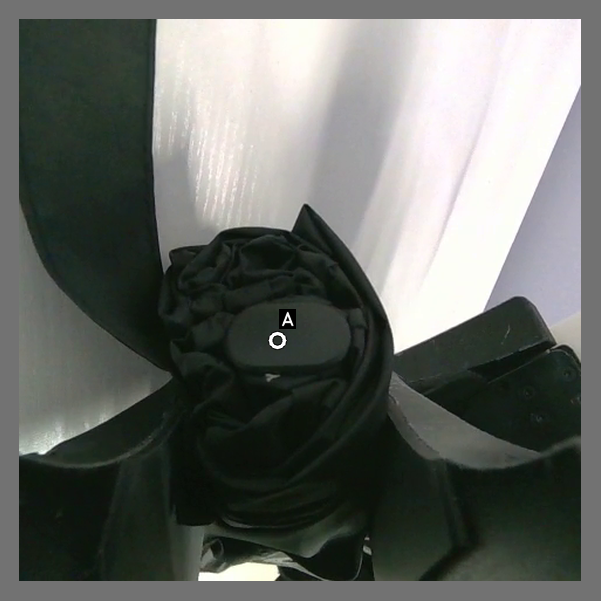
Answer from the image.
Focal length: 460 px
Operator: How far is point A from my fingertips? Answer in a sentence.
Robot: The gap between the jaw tips and point A is about 5.9 centimeters.
